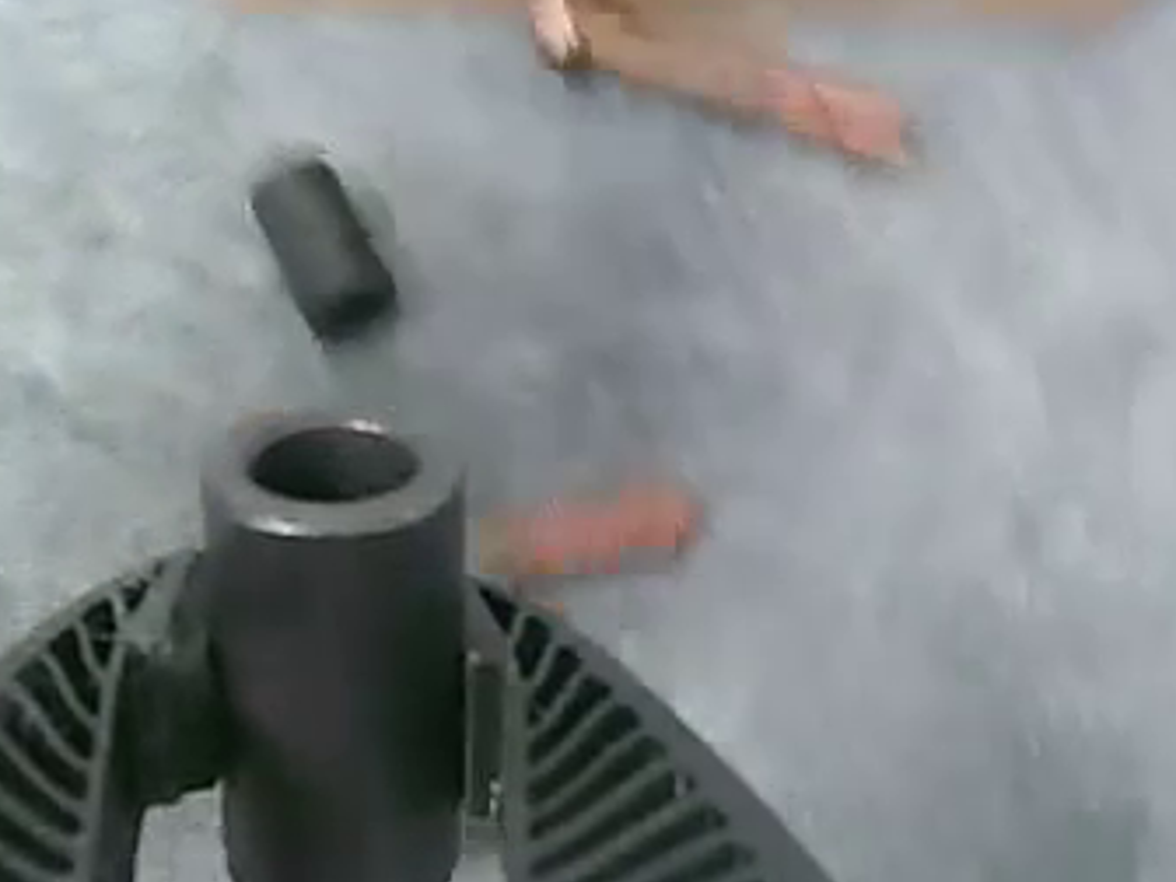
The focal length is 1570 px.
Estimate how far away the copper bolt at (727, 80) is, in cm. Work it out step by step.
Actual size ≈ 7.5 cm
Endpoints: (528, 14), (903, 139)
Apparent size = √((903 - 528)² + (139 - 14)²) = 395 px
Depth = focal length · actual size / apparent size = 1570 · 7.5 / 395 = 29.8 cm
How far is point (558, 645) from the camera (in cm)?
11.9
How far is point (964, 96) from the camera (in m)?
0.303
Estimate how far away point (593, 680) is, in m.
0.115
